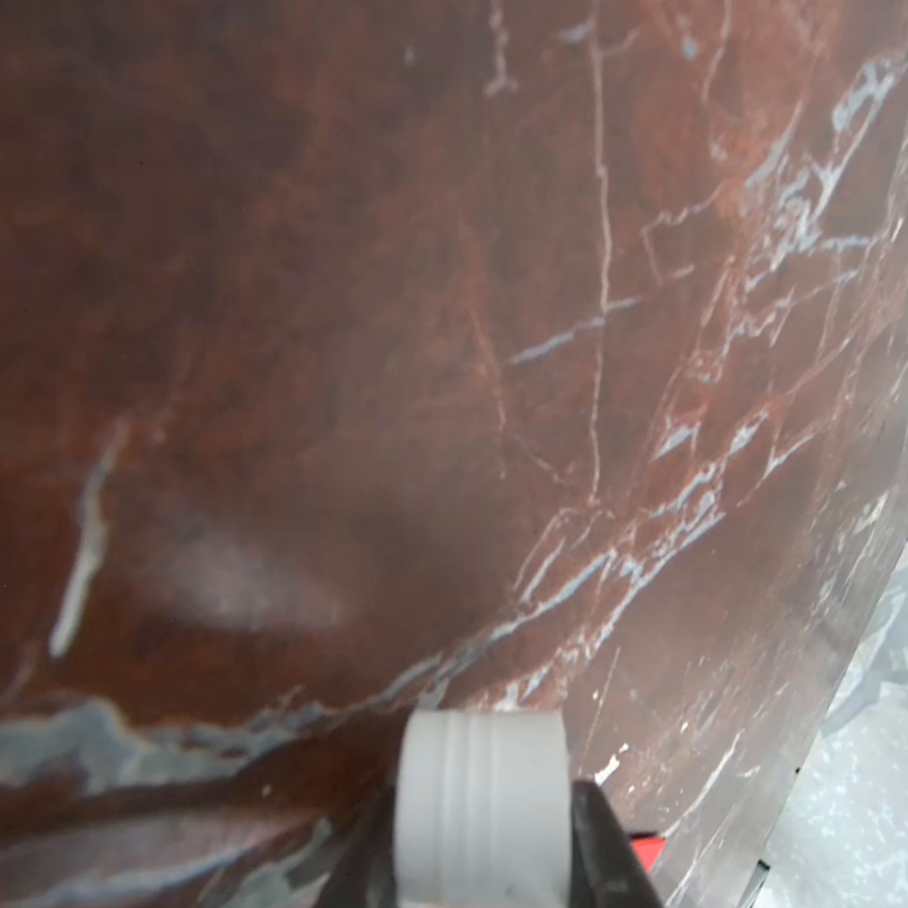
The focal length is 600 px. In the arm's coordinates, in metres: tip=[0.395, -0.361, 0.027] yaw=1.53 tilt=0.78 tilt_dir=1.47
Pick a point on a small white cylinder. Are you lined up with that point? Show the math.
Small white cylinder: at (482, 780)
Going straight down, the gripper lands at: (436, 763)
Offset right in the image ≈ -0.007 m, ignoring height (the point only appears right of the landing spot because of the viewpoint)
Offset up in the image ≈ 0.020 m, ignoring height (the point only appears below the landing spot because of the viewpoint)
Image right, in the arm's axes = (cos(yaw), sin(yaw)) = (cos(1.53), sin(1.53)) = (0.041, 0.999)
Image up, in the arm's axes = (-sin(yaw), cos(yaw)) = (-0.999, 0.041)
Move = offset right × image right + offset up × image up = -0.007 × (0.041, 0.999) + 0.020 × (-0.999, 0.041) = (-0.020, -0.006) m
Goal = tip + move = (0.395, -0.361) + (-0.020, -0.006) = (0.375, -0.367) m
Length of the move = √((-0.020)² + (-0.006)²) = 0.021 m
Lined up (within 0.02 m)? 0.021 ≥ 0.02, so no
